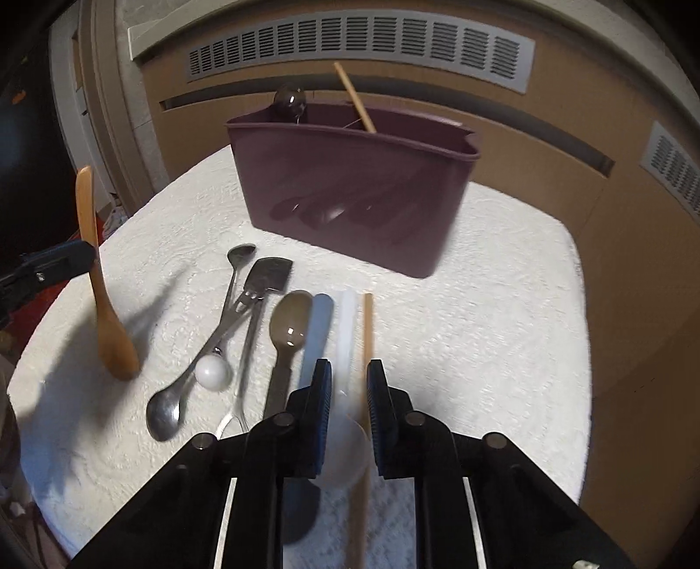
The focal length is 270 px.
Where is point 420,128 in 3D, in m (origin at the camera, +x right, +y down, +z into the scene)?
(0.057, -0.133, 0.177)

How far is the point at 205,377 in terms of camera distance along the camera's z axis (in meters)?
0.136

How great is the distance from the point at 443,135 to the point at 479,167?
0.564 ft

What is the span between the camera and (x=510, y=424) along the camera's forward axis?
0.432ft

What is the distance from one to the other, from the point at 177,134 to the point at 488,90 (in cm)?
63.9

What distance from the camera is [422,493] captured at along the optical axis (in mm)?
49

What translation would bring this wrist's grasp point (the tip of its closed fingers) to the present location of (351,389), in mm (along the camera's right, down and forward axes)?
(1, 17, 20)

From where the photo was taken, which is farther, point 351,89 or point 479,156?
point 351,89

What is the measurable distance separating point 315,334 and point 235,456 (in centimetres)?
10.3

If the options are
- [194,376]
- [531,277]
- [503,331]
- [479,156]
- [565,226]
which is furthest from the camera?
[565,226]

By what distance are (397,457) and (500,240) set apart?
24.4cm

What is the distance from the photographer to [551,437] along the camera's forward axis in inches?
4.80

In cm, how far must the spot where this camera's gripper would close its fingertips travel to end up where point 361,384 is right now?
2.8

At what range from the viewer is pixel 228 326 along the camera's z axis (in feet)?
0.550

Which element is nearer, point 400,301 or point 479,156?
point 479,156

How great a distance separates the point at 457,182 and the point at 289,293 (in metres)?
0.135

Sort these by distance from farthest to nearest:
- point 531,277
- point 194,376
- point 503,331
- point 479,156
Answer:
point 531,277
point 503,331
point 194,376
point 479,156

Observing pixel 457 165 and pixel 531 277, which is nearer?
pixel 457 165

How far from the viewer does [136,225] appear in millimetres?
253

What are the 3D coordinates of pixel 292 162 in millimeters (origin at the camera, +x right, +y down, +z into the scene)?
(-38, -92, 166)

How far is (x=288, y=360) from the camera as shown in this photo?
158 millimetres

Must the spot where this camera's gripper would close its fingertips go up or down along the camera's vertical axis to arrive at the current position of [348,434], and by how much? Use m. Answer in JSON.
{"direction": "down", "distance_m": 0.035}

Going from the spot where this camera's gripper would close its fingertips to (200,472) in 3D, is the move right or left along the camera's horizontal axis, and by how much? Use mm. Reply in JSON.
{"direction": "left", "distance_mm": 39}

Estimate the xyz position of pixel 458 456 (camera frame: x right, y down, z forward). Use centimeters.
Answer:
(3.3, 4.7, 6.4)

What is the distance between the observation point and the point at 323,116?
19.9cm

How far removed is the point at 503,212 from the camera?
0.892 feet

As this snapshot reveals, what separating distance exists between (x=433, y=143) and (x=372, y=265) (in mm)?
112
